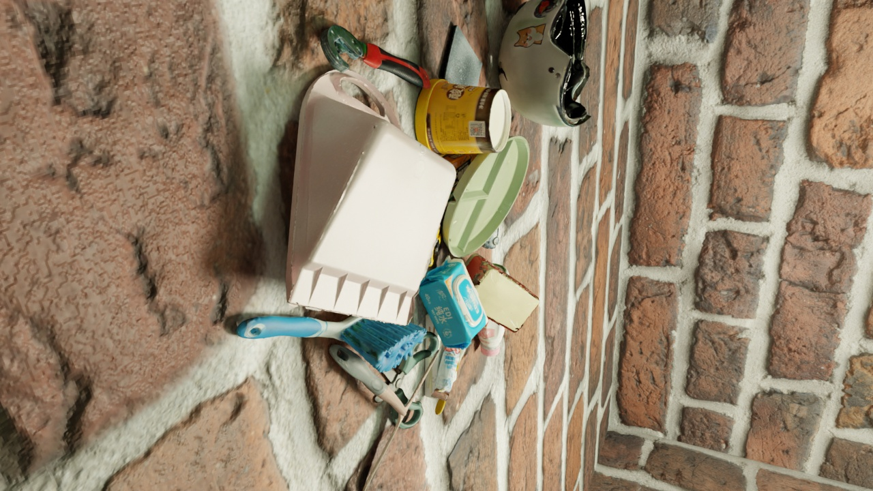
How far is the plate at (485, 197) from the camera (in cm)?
106.0
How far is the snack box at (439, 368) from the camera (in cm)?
109.7
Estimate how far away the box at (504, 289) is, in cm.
114.1
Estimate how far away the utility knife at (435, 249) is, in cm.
93.9
